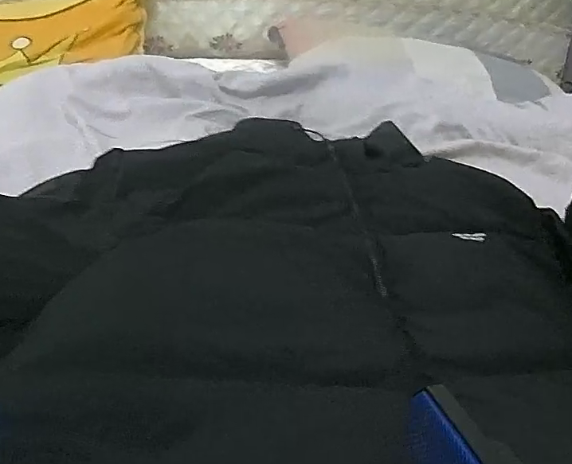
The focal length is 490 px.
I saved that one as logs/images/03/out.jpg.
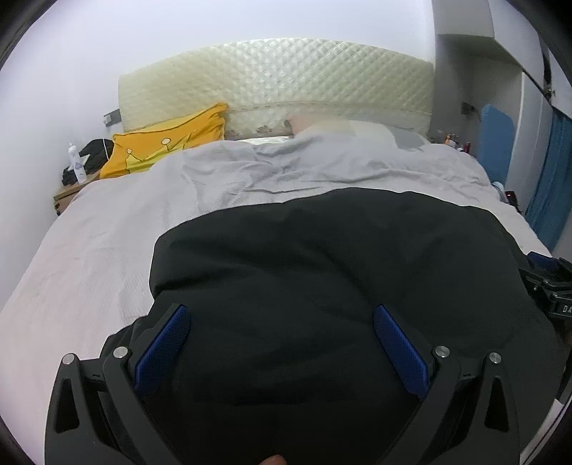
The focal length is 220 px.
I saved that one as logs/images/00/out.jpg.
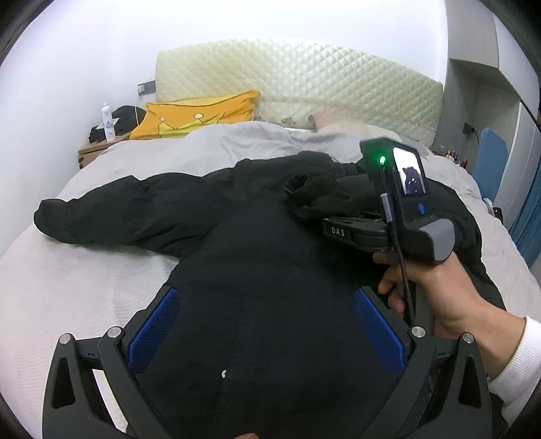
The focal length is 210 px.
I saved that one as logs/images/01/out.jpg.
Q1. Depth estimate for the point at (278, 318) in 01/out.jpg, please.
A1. The point at (278, 318) in 01/out.jpg appears at a camera distance of 190 mm.

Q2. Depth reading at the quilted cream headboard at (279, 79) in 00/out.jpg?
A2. The camera is separated from the quilted cream headboard at (279, 79) in 00/out.jpg by 845 mm.

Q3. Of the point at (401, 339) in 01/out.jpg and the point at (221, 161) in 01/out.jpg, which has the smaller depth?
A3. Comparing how far the point at (401, 339) in 01/out.jpg and the point at (221, 161) in 01/out.jpg are from the camera, the nearer is the point at (401, 339) in 01/out.jpg.

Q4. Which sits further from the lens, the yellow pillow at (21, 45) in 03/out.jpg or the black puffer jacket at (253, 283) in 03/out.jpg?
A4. Of the black puffer jacket at (253, 283) in 03/out.jpg and the yellow pillow at (21, 45) in 03/out.jpg, the one sitting further away is the yellow pillow.

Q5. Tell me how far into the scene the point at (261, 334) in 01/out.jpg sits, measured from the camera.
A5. Looking through the camera, the point at (261, 334) in 01/out.jpg is about 177 mm away.

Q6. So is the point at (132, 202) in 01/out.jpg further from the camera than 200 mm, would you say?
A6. yes

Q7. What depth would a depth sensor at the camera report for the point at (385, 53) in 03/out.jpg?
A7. Measured from the camera, the point at (385, 53) in 03/out.jpg is 897 mm away.

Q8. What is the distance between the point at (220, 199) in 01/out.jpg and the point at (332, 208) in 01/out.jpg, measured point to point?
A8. distance from the point at (220, 199) in 01/out.jpg to the point at (332, 208) in 01/out.jpg is roughly 170 mm

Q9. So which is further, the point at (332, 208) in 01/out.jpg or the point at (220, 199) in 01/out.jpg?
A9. Looking at the point at (332, 208) in 01/out.jpg and the point at (220, 199) in 01/out.jpg, the one further back is the point at (220, 199) in 01/out.jpg.

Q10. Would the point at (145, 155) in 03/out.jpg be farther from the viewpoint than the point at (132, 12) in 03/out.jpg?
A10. no

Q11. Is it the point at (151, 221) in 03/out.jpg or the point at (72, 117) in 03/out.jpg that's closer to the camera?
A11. Looking at the point at (151, 221) in 03/out.jpg and the point at (72, 117) in 03/out.jpg, the camera sits closer to the point at (151, 221) in 03/out.jpg.

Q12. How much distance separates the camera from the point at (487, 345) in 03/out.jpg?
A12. The point at (487, 345) in 03/out.jpg has a depth from the camera of 326 mm.

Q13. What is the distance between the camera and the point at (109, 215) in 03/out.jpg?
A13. Seen from the camera, the point at (109, 215) in 03/out.jpg lies at a depth of 389 mm.

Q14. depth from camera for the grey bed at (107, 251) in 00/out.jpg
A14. The grey bed at (107, 251) in 00/out.jpg sits 368 mm from the camera.

